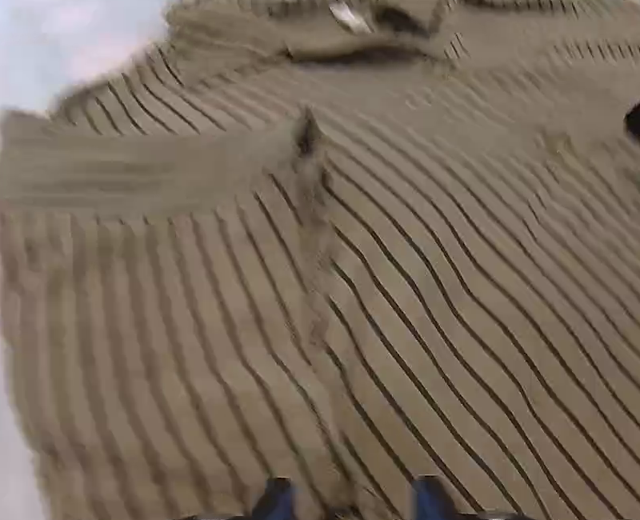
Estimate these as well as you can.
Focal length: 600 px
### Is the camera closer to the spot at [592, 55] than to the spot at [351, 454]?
nope

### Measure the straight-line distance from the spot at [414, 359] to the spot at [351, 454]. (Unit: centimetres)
about 5 cm

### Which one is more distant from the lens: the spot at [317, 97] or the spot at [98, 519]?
the spot at [317, 97]

